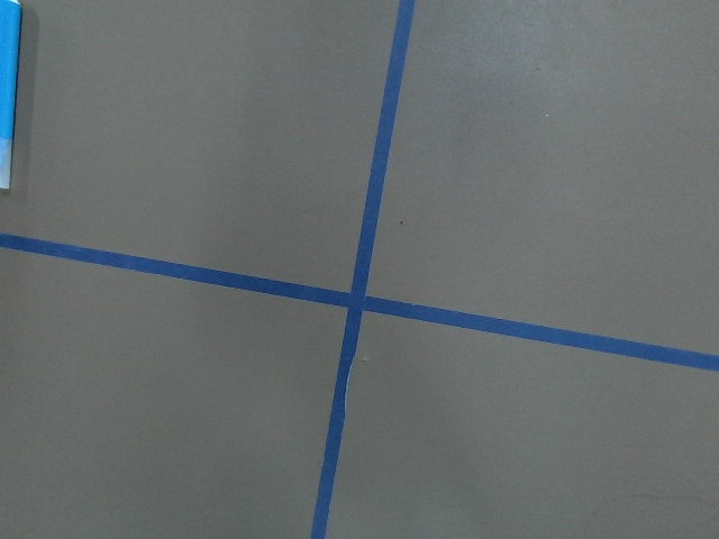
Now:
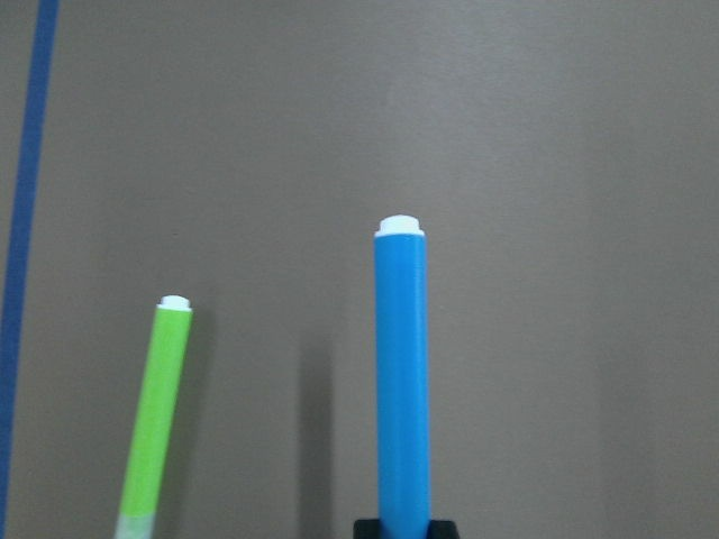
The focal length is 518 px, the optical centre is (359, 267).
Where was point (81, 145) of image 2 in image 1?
out of view
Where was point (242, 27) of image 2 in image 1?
out of view
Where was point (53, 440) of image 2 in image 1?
out of view
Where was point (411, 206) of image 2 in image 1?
out of view
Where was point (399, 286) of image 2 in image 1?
out of view
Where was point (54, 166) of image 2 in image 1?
out of view
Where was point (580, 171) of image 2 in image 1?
out of view
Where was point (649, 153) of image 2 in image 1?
out of view
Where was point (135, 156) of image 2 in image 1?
out of view
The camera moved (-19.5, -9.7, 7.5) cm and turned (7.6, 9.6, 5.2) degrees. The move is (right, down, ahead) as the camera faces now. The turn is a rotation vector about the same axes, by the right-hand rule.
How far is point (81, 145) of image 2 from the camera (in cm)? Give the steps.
Same point in image 1: out of view, so can't triangulate
Depth ≈ 26.2 cm
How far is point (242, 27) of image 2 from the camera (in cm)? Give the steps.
Same point in image 1: out of view, so can't triangulate
Depth ≈ 27.2 cm
